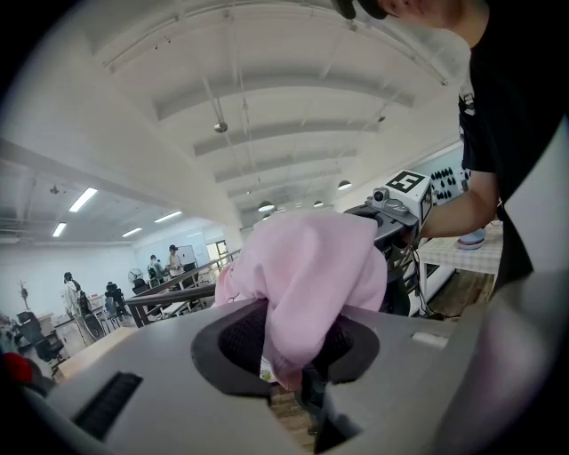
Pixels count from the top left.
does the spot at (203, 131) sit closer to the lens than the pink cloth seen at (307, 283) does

No

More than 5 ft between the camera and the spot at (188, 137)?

Yes

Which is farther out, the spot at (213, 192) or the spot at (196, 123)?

The spot at (213, 192)

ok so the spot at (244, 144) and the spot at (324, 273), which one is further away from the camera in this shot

The spot at (244, 144)

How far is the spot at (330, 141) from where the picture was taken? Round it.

Approx. 13 ft

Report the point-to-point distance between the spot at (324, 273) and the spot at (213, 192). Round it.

Approx. 17 ft

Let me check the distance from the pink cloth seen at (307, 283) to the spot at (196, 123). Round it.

Approx. 11 ft

